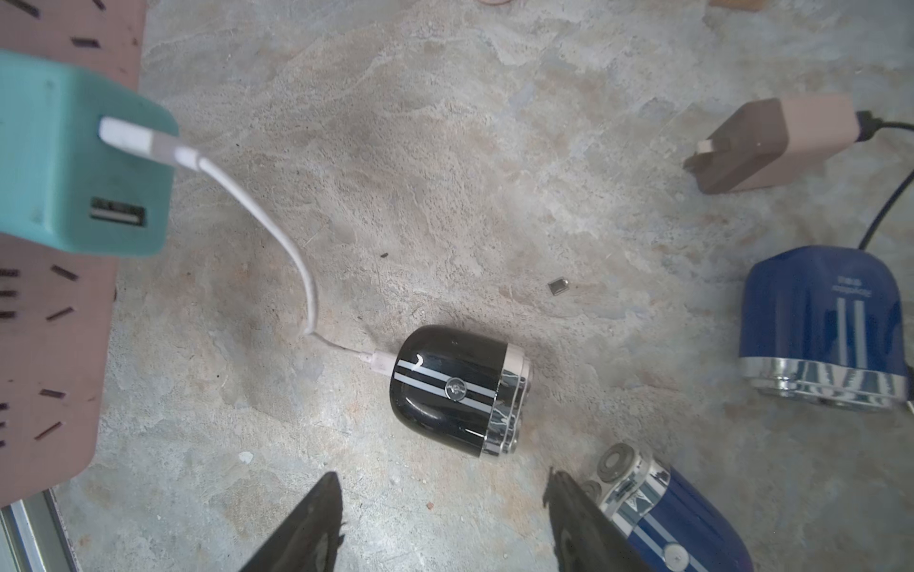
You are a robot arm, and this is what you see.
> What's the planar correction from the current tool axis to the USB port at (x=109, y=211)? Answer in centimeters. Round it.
Left: 10 centimeters and up: 7 centimeters.
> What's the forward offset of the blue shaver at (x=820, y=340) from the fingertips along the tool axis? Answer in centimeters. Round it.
6 centimeters.
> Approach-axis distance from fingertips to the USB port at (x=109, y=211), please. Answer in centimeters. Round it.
3 centimeters.
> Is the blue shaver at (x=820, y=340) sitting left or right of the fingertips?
Right.
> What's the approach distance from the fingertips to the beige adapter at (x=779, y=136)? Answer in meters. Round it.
0.10 meters.
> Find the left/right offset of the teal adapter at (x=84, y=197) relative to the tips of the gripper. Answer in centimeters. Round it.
Left: 10 centimeters.
